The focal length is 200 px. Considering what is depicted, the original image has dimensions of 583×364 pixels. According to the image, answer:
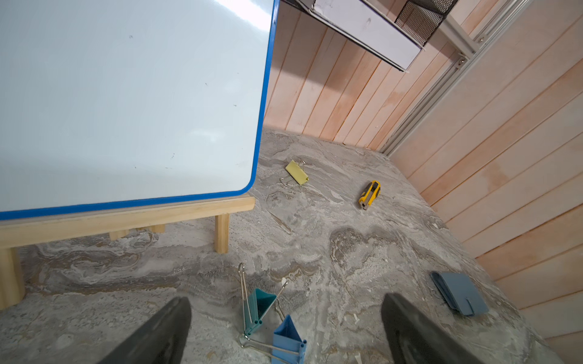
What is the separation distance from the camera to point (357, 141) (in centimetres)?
74.0

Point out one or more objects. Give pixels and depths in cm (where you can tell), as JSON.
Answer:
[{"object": "blue clip", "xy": [289, 338], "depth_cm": 20.7}, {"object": "teal clip", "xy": [260, 307]}]

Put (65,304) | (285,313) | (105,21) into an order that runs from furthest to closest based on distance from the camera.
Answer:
(285,313) > (65,304) > (105,21)

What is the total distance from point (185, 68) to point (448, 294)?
0.55m

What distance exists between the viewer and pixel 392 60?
1.266ft

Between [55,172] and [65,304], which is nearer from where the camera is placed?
[55,172]

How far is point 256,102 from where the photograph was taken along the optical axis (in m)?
0.20

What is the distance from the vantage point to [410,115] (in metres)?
0.74

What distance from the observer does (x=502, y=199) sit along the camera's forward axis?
0.56 m

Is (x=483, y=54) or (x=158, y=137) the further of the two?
(x=483, y=54)

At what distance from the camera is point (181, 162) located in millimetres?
183

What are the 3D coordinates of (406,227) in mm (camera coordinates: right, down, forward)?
(300, 98, 512)

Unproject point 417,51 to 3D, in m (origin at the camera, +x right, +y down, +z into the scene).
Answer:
(0.253, -0.243, 0.393)

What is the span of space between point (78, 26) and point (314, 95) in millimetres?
500

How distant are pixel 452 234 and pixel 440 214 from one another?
81 millimetres

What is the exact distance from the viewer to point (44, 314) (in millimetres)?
170

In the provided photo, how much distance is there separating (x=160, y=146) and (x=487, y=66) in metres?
0.87

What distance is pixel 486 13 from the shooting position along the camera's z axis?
56.1 cm
